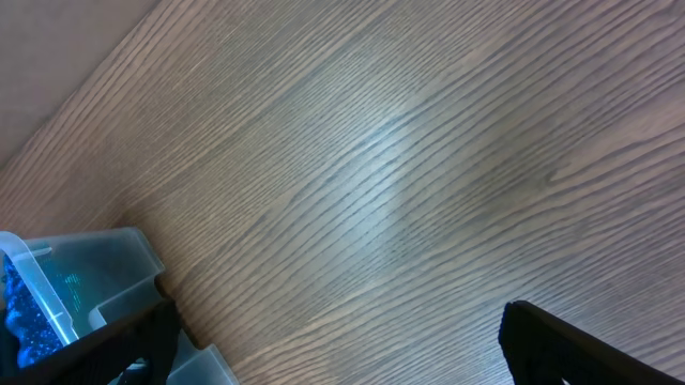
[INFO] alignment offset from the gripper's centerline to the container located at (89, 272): 24 cm to the left / 14 cm down
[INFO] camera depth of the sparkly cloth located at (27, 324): 30 cm
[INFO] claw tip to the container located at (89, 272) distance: 34 cm
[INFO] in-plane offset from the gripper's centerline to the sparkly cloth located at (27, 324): 28 cm to the left / 16 cm down
